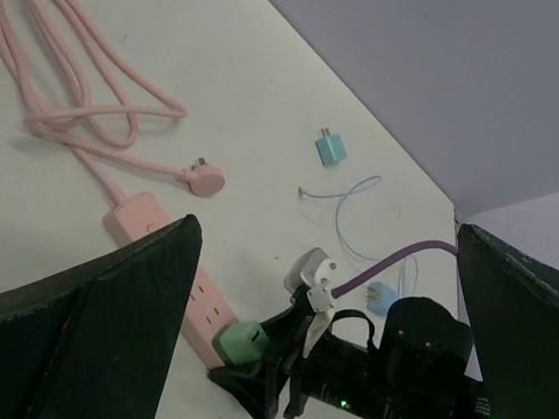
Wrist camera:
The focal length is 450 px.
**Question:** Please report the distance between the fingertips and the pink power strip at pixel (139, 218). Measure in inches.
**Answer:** 12.5

